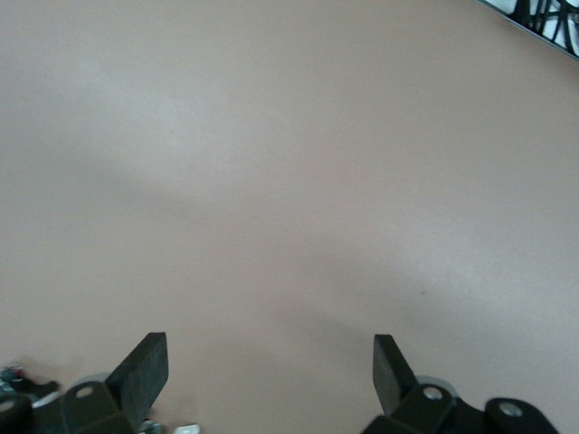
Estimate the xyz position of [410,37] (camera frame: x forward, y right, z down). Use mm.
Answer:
(383, 130, -202)

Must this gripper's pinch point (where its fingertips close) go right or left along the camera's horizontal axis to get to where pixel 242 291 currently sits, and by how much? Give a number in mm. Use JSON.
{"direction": "left", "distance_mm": 47}

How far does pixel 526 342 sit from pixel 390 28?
396 millimetres

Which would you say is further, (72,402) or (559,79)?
(559,79)

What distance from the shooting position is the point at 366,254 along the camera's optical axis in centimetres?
40.1

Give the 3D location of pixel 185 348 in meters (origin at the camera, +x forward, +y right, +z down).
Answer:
(0.404, -0.124, 0.148)

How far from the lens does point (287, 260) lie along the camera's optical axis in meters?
0.399

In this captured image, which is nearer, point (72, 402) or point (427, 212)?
point (72, 402)

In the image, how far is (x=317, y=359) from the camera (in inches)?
16.08

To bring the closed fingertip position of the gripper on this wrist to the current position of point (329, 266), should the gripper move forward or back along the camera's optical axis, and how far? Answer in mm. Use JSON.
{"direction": "forward", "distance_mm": 237}

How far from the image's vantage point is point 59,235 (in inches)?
15.40

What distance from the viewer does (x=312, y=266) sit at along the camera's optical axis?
40.0 cm

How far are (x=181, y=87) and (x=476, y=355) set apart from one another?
459 mm

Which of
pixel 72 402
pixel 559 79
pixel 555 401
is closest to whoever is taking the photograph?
pixel 72 402

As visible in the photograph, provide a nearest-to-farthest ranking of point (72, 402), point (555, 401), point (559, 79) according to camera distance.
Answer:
point (72, 402) → point (559, 79) → point (555, 401)

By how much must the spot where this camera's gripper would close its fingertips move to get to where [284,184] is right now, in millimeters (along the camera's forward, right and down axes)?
(229, 2, -102)

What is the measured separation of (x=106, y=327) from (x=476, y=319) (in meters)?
0.430

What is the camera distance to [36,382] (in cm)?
40.2

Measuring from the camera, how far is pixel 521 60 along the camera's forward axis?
1.263 ft

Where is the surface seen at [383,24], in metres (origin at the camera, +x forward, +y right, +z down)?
(0.381, 0.099, -0.215)

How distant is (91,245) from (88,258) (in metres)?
0.015

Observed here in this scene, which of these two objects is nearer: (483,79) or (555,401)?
(483,79)

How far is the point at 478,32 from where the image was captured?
0.382 metres

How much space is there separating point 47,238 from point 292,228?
27.6 centimetres

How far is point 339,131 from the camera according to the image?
39.0cm

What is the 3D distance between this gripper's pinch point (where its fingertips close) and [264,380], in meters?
0.275

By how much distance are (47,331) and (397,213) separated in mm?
423
